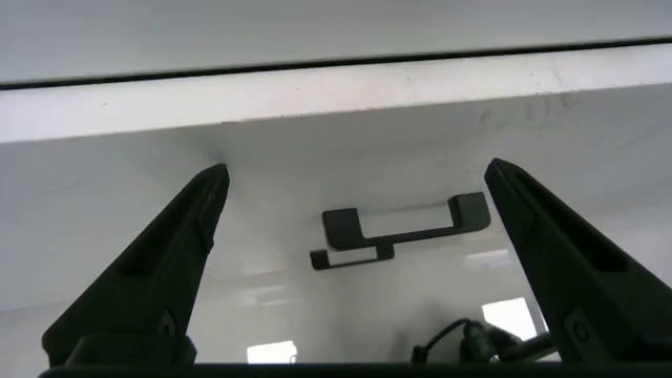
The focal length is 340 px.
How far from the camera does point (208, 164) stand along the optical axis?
125 mm

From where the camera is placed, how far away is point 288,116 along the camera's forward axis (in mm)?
112
